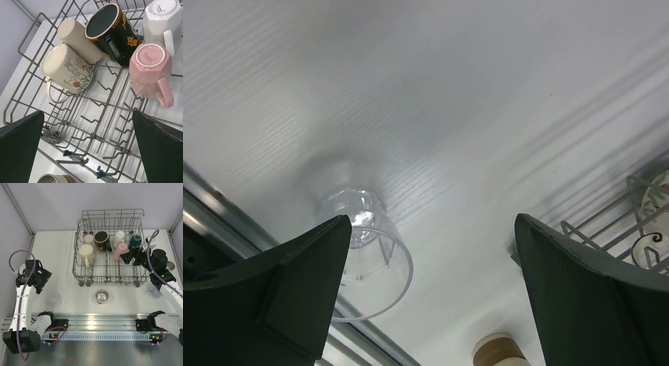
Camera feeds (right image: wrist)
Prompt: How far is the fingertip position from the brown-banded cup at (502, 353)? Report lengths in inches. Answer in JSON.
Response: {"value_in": 12.7}

